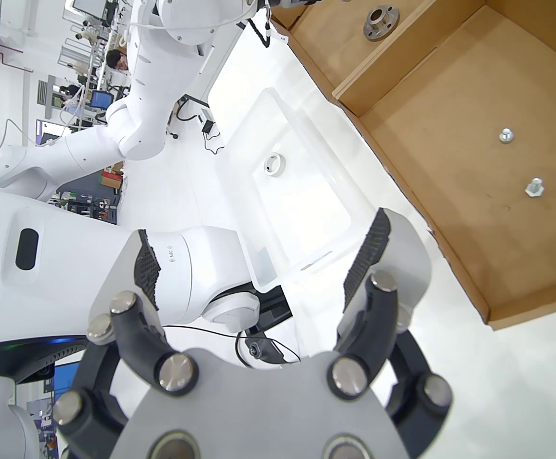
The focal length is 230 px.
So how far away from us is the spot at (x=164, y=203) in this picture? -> It's 2772 mm away.
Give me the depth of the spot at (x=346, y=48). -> It's roughly 378 mm from the lens.
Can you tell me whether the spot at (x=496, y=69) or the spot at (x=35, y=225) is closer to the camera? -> The closer one is the spot at (x=496, y=69).
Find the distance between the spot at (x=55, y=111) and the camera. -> The spot at (x=55, y=111) sits about 3703 mm away.
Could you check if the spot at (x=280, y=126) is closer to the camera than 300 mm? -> No
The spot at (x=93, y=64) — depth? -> About 3432 mm.
